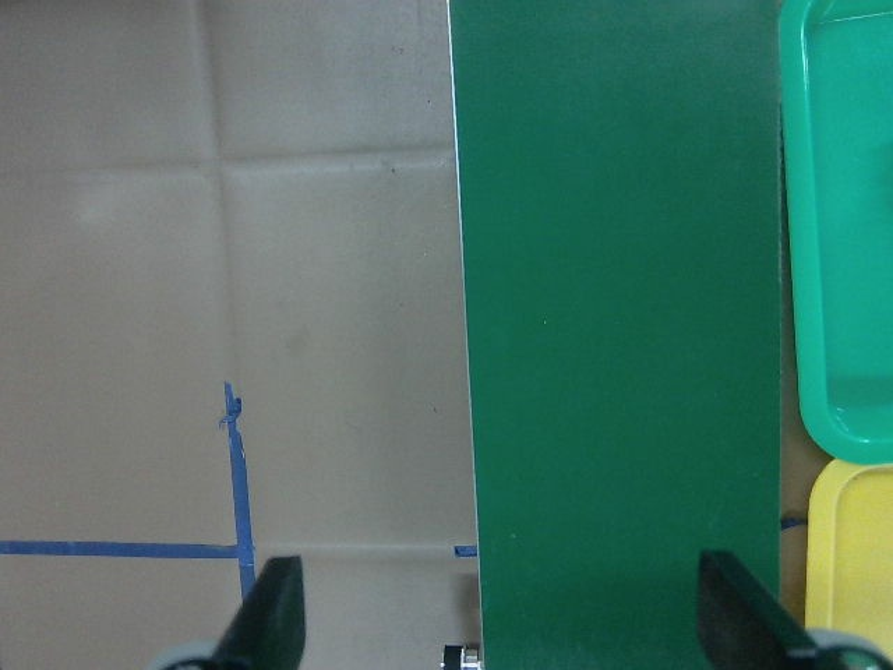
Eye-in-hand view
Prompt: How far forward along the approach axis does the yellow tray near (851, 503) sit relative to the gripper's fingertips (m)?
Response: Around 0.210 meters

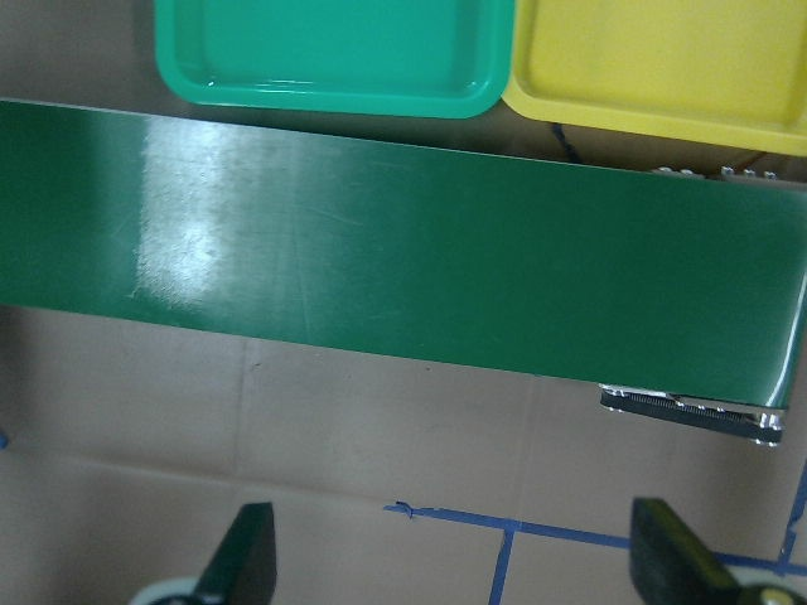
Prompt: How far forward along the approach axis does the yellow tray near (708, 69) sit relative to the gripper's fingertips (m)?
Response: Around 0.299 meters

